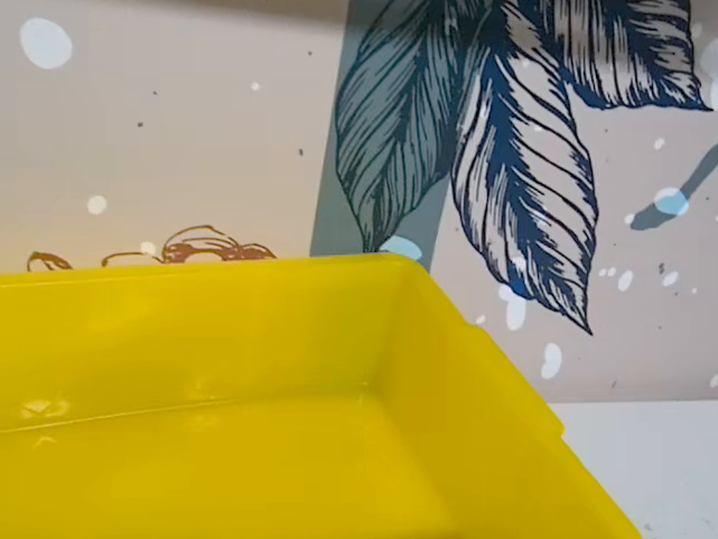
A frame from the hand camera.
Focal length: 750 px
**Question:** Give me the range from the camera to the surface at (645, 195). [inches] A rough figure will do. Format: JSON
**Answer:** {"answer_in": 21}

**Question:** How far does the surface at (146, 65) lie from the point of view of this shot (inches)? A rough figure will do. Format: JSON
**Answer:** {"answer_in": 16}

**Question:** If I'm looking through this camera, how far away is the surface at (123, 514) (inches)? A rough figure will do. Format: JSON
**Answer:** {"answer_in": 15}

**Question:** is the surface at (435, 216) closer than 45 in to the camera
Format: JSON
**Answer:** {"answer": true}

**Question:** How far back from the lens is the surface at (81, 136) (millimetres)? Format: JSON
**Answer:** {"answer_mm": 409}

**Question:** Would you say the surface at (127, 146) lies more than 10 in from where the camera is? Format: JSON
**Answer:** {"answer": true}

